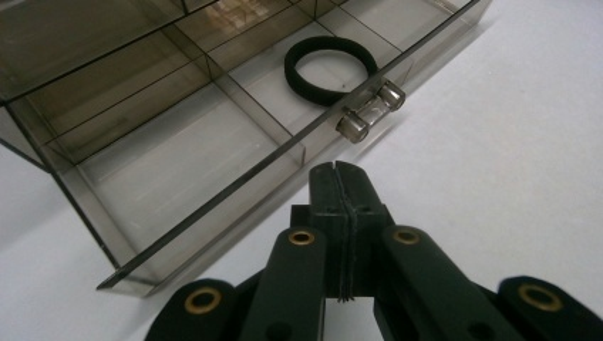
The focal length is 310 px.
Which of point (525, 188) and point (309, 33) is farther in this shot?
point (309, 33)

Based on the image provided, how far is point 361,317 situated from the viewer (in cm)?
11.1

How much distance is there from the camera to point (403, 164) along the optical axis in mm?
141

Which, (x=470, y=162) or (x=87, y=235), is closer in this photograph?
(x=87, y=235)

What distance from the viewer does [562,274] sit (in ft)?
0.395

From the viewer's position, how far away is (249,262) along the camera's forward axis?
119 mm

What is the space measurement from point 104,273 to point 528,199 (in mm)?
177

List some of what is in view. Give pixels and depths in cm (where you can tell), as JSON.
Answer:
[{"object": "black ring", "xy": [330, 68]}, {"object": "clear handle", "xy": [370, 111]}, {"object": "open drawer", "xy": [214, 176], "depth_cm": 13.4}]

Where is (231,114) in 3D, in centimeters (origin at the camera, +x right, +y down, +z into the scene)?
(-3.4, -2.7, 14.9)

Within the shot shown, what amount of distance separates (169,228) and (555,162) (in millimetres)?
176

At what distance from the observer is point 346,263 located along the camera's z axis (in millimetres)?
74

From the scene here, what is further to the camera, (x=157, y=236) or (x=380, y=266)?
(x=157, y=236)

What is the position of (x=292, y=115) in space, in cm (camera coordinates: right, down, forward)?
(-0.5, -2.7, 15.1)

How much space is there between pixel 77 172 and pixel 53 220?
0.022 metres

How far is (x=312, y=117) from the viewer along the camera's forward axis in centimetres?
15.1

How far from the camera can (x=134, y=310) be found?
11.0cm

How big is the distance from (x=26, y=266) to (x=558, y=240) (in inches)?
8.28

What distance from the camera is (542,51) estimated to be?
18.0cm
